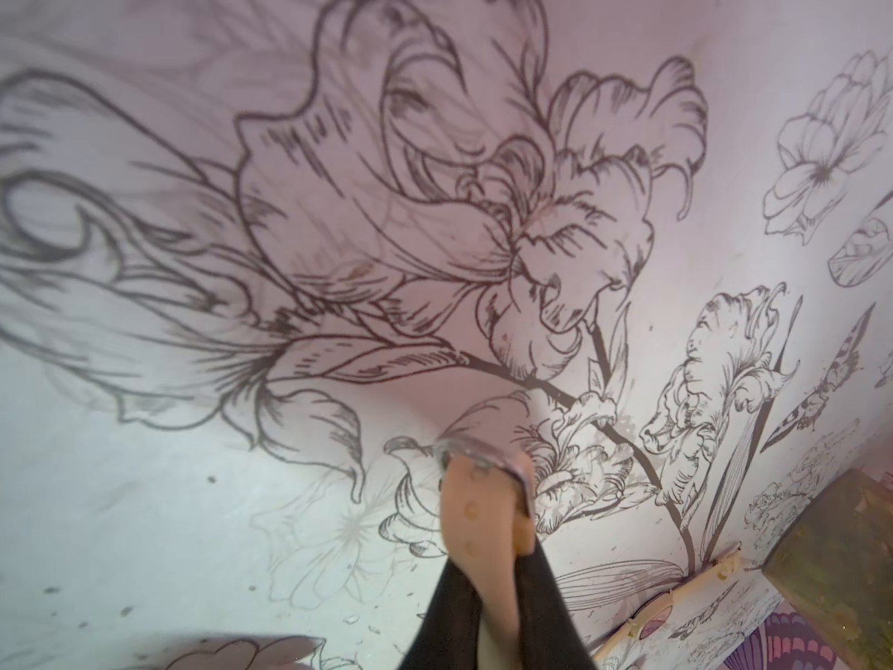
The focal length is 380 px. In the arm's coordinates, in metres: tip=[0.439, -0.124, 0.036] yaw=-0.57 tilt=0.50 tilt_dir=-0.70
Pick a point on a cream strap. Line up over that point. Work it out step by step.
Cream strap: at (491, 522)
Where the gripper would land: (463, 471)
Error right in the image ≈ -0.007 m (measured in the arm's xy plane; from this camera angle, the point appears right of the landing spot)
Error up in the image ≈ 0.024 m (measured in the arm's xy plane; from this camera angle, the point appears below the landing spot)
Image right, in the arm's axes = (cos(yaw), sin(yaw)) = (cos(-0.57), sin(-0.57)) = (0.842, -0.540)
Image up, in the arm's axes = (-sin(yaw), cos(yaw)) = (0.540, 0.842)
Move = error right × image right + error up × image up = -0.007 × (0.842, -0.540) + 0.024 × (0.540, 0.842) = (0.007, 0.024) m
Target = tip + move = (0.439, -0.124) + (0.007, 0.024) = (0.446, -0.100) m
Distance to move = √(0.007² + 0.024²) = 0.025 m
Already lined up (within 0.02 m)? 0.025 ≥ 0.02, so no
